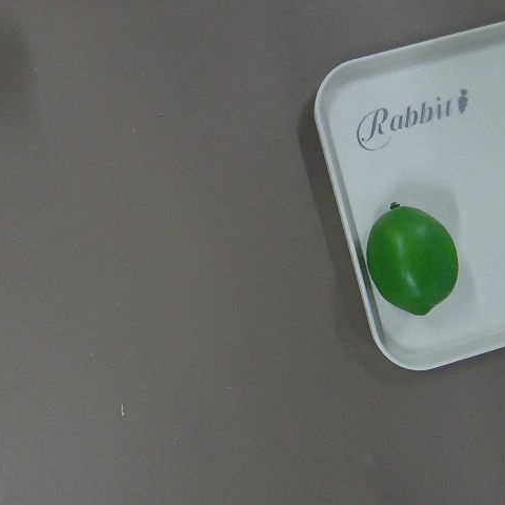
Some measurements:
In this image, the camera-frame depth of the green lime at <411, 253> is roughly 30.6 centimetres.
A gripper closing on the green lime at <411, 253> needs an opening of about 6.4 centimetres.
